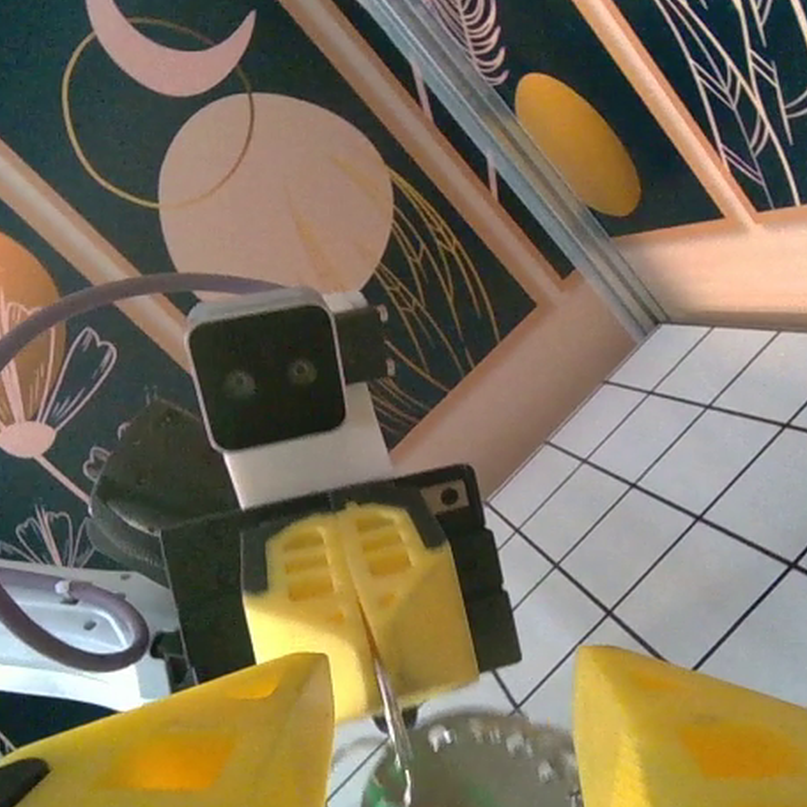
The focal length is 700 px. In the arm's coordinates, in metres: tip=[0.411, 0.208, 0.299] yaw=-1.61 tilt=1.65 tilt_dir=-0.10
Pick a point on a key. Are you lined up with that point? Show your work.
Key: at (388, 707)
Spot straight below the gripper: below the picture
Gap right in the picture ≈ -0.032 m
Gap up in the picture ≈ 0.035 m
Picture right, in the arm's axes = (cos(yaw), sin(yaw)) = (cos(-1.61), sin(-1.61)) = (-0.039, -0.999)
Picture up, in the arm's axes = (-sin(yaw), cos(yaw)) = (0.999, -0.039)
Move = gap right * picture right + gap up * picture up = -0.032 * (-0.039, -0.999) + 0.035 * (0.999, -0.039) = (0.036, 0.031) m
Goal = tip + move = (0.411, 0.208) + (0.036, 0.031) = (0.447, 0.239) m
Distance to move = sqrt(0.036^2 + 0.031^2) = 0.048 m
Lined up (within 0.02 m)? 0.048 >= 0.02, so no
